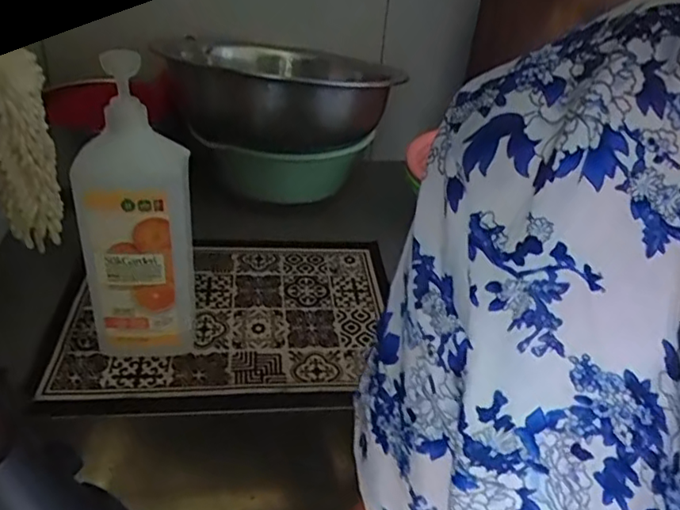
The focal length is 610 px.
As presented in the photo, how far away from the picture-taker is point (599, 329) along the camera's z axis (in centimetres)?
21.7

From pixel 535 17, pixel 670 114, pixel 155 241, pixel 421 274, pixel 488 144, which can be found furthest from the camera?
pixel 535 17

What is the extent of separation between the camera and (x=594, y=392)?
0.743 ft

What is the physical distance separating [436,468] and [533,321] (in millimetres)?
99

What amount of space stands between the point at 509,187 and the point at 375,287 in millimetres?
552

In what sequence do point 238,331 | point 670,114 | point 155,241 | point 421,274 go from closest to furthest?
point 670,114 → point 421,274 → point 155,241 → point 238,331

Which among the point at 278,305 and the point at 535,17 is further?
the point at 535,17

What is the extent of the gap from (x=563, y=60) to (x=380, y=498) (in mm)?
234

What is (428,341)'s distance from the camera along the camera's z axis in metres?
0.257

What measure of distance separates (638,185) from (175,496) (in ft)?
1.928

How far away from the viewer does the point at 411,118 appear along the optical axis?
1045 mm

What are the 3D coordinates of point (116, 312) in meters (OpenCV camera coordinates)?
(-0.219, 0.056, 0.596)

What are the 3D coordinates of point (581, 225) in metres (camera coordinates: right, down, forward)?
(0.085, -0.011, 0.215)

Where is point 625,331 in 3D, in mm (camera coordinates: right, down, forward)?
(99, 26, 210)

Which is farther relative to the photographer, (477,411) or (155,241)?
(155,241)

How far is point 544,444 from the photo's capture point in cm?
24.7

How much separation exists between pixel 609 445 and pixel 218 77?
505 mm

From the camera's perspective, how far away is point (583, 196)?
0.213 meters

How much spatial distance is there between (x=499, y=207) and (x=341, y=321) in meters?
0.501

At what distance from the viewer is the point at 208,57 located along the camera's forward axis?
2.707 ft

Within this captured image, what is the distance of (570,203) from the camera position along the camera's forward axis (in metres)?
0.215

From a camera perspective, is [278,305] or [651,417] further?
[278,305]

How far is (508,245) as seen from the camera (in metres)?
0.215
